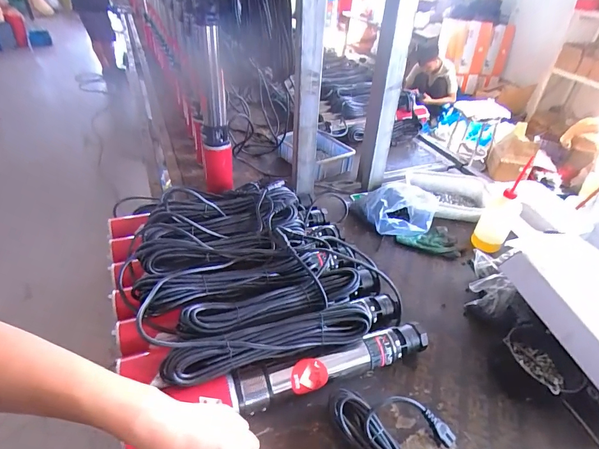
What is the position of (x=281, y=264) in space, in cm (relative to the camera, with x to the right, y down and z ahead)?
(-3.6, 8.1, 71.5)

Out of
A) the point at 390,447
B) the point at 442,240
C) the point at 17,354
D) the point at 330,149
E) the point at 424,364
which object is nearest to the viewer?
the point at 17,354

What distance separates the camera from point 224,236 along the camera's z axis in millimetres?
776

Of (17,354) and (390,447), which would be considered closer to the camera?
(17,354)

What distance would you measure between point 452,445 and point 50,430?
1139 millimetres

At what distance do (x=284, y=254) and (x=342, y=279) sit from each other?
5.02 inches

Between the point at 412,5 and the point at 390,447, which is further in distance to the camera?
the point at 412,5

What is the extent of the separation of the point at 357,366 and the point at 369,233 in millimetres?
438

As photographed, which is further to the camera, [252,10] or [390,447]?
[252,10]

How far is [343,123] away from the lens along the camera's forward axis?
1.432 m

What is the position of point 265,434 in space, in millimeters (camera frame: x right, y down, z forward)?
(-55, 337, 566)

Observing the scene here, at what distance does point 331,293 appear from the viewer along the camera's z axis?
68.7 cm

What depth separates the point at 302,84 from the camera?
0.864 meters

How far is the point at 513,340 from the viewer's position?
2.283 ft

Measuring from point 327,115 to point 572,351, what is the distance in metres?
1.214

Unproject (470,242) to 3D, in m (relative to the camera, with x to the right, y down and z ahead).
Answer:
(0.479, 0.049, 0.988)

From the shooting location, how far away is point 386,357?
2.095 feet

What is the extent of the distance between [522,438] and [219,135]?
3.024 feet

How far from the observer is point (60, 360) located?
355mm

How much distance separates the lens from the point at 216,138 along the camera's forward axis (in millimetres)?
968

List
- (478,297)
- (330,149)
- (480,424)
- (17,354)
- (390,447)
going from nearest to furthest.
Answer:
1. (17,354)
2. (390,447)
3. (480,424)
4. (478,297)
5. (330,149)

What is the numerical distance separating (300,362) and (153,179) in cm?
83.9

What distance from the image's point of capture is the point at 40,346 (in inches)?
14.13
